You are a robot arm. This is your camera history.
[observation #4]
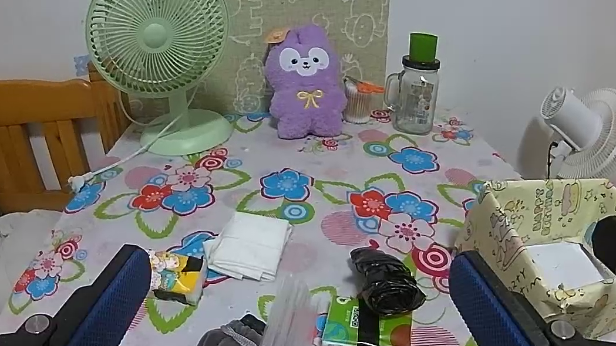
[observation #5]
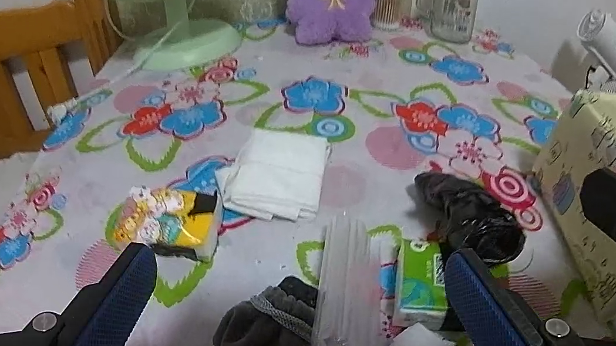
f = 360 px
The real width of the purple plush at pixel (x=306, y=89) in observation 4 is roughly 5.4 inches.
